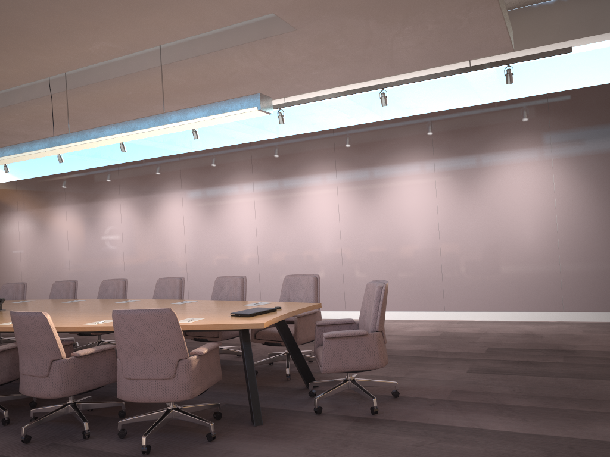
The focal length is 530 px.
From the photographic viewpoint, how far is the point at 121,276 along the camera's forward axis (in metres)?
10.5

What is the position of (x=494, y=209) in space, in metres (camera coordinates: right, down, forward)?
(2.64, -0.27, 7.36)

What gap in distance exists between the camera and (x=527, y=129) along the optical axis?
7.15 m

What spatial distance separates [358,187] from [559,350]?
3832mm

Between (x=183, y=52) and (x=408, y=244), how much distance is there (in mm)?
4412

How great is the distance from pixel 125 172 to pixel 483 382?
8.13m

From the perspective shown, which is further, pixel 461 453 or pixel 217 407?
pixel 217 407

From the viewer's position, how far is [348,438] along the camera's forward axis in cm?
349

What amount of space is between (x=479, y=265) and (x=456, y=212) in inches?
32.2

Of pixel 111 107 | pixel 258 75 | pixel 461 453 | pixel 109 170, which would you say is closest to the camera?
pixel 461 453

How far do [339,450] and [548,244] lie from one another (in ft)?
16.3

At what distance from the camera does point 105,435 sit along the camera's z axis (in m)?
3.85

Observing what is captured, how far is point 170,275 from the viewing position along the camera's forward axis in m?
9.95

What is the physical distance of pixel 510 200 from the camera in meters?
7.26

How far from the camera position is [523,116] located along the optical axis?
23.5 ft

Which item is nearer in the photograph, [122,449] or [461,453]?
[461,453]

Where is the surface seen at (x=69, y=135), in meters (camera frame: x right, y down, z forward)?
(-2.33, -0.92, 5.23)

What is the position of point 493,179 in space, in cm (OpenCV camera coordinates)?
(263, -68, 736)

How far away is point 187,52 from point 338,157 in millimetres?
3840

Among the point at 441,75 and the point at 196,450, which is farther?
the point at 441,75

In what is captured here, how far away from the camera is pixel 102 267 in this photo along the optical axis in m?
10.7

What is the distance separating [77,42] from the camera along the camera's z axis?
14.4 ft

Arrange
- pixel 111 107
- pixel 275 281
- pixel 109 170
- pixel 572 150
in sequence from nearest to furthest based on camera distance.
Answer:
pixel 111 107 < pixel 572 150 < pixel 275 281 < pixel 109 170
